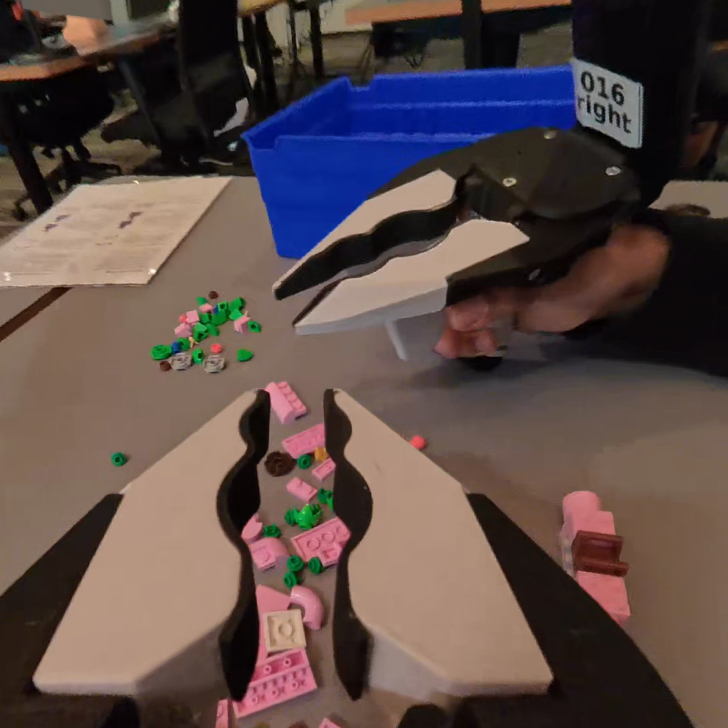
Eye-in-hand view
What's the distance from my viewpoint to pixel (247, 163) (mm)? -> Roughly 3251 mm.
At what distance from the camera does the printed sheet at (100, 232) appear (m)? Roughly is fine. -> Roughly 0.56 m.
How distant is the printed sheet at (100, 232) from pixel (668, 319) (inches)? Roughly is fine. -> Roughly 21 in.
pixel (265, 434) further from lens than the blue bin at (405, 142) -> No.
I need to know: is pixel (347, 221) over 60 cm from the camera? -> No.
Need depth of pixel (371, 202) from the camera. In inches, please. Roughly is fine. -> Roughly 10 in.
